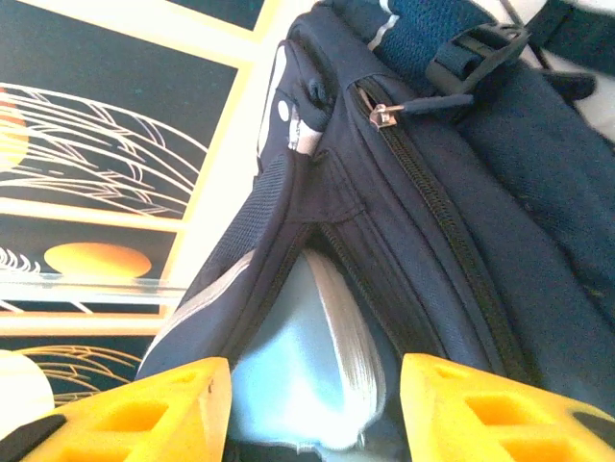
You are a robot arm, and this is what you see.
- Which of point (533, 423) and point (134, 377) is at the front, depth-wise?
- point (533, 423)
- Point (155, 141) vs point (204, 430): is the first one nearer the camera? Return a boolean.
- false
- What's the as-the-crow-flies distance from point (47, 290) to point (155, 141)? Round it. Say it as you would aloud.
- forty-eight centimetres
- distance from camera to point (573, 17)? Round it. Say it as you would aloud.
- twenty centimetres
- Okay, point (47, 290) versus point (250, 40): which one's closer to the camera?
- point (250, 40)
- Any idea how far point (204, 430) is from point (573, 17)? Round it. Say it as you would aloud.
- twenty-six centimetres
